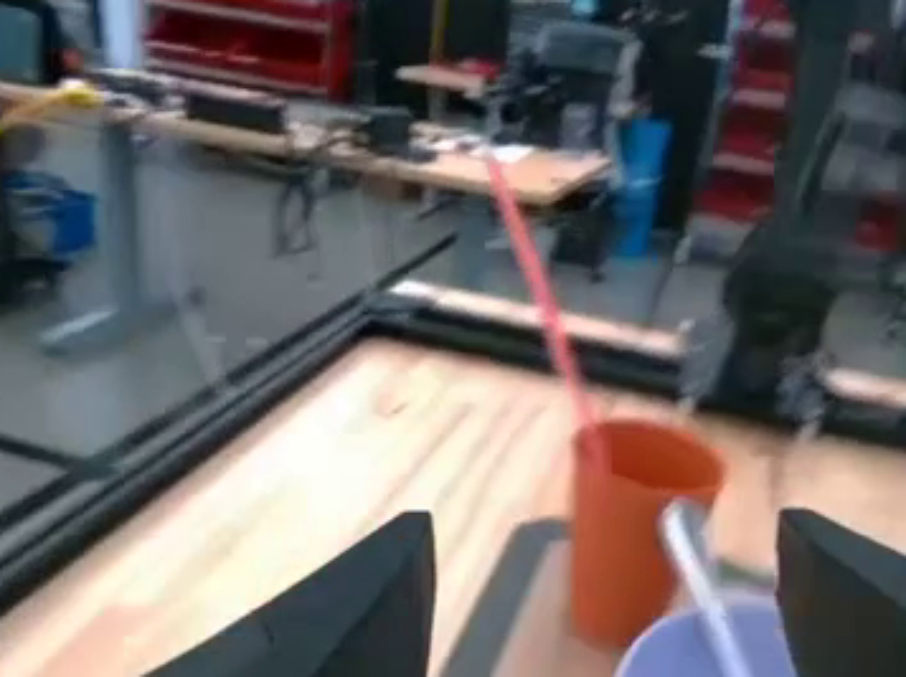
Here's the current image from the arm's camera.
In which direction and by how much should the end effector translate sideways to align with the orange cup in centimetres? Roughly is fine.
Should be 6 cm right.

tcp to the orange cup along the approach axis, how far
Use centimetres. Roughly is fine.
32 cm forward.

